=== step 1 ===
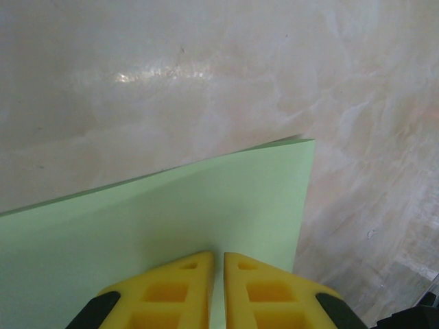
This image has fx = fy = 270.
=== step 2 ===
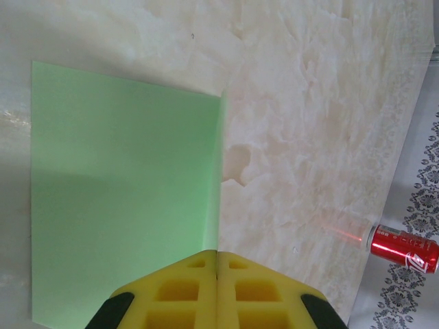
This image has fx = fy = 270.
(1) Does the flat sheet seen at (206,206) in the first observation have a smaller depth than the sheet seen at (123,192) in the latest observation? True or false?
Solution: true
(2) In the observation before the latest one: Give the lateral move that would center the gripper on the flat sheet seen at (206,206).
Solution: left 0.4 centimetres
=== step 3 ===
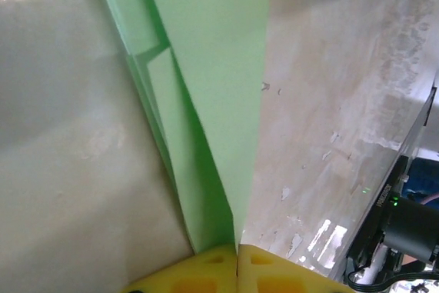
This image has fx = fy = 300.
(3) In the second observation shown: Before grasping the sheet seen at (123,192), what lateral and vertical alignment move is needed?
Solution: left 4.3 centimetres; up 0.7 centimetres
